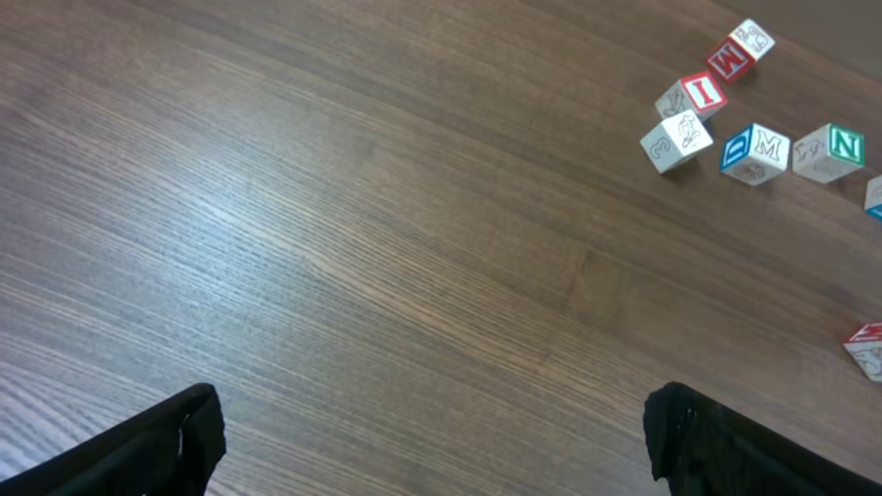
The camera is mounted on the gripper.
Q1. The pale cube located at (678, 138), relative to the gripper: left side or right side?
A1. right

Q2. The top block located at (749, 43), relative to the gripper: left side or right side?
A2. right

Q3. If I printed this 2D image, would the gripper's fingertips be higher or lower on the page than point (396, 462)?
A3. higher

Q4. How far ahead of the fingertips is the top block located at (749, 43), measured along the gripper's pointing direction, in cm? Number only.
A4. 32

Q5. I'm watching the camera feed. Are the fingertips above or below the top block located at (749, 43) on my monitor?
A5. below

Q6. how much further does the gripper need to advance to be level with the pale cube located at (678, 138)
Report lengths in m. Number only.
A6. 0.25

